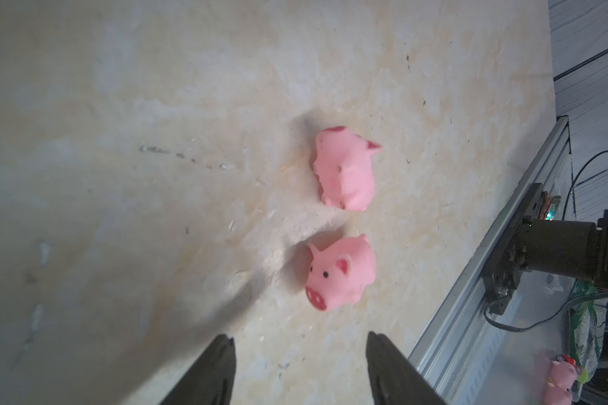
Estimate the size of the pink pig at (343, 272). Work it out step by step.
True size ≈ 3.8 cm
Opposite edges: (308, 278), (376, 267)
Size in the image = √((376 − 308)² + (278 − 267)²) = 69 px
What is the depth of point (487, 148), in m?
0.266
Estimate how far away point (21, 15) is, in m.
0.075
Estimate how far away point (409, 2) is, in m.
0.178
